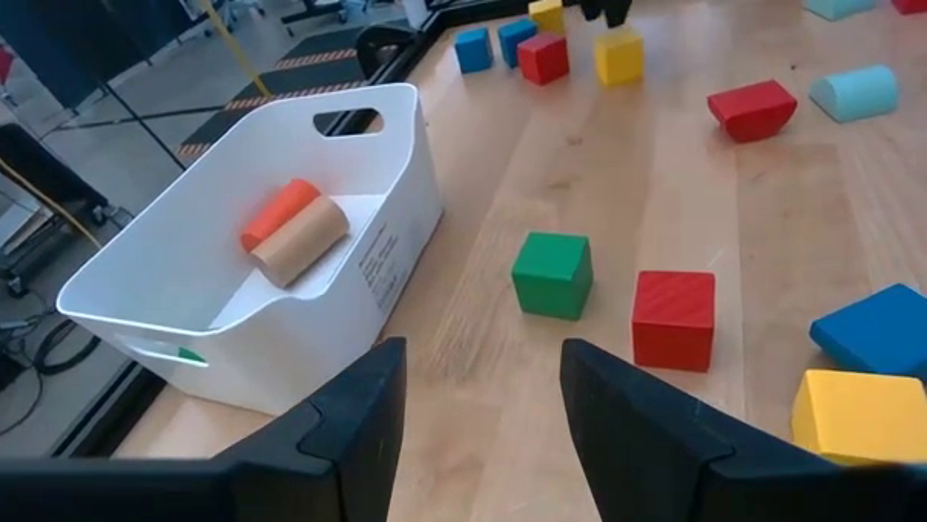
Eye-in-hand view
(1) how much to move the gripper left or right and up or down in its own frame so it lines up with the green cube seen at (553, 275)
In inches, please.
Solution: 1.6 inches to the right, 0.8 inches down.
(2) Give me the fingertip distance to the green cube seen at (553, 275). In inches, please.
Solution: 5.1 inches.
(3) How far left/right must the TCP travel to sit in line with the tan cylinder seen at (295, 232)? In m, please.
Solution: 0.102 meters to the left.
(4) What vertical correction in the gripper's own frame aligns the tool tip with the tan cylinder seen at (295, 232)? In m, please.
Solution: 0.023 meters down.
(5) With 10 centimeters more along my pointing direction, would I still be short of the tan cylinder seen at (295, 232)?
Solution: Yes.
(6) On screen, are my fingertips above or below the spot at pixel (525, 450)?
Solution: Above.
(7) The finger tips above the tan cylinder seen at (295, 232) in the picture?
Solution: No.
